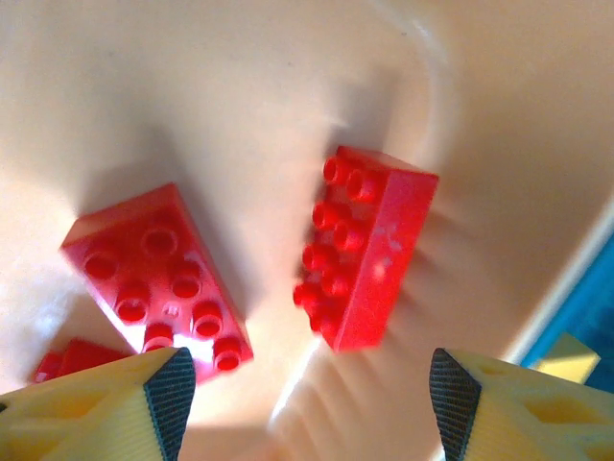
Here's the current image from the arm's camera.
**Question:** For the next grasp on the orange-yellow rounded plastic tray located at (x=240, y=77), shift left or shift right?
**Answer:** left

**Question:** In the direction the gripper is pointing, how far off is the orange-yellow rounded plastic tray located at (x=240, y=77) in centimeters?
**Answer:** 5.0

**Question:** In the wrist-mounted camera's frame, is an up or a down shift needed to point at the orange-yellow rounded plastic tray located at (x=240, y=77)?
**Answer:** up

